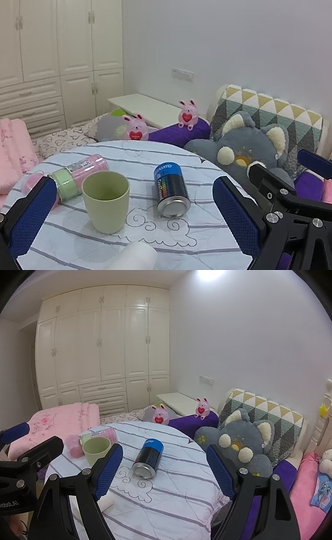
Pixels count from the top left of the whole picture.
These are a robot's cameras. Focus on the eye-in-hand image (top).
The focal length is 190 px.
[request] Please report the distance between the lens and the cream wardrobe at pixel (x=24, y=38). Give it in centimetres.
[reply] About 125.4 centimetres
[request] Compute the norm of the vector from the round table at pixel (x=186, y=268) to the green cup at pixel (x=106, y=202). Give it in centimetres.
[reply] About 17.2 centimetres
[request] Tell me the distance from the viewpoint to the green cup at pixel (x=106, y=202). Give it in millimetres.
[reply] About 253 millimetres
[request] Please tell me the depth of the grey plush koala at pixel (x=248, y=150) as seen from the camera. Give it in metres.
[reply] About 0.847 metres
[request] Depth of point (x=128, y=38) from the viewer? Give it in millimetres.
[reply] About 1915 millimetres
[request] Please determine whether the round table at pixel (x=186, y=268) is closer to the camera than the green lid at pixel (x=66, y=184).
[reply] Yes
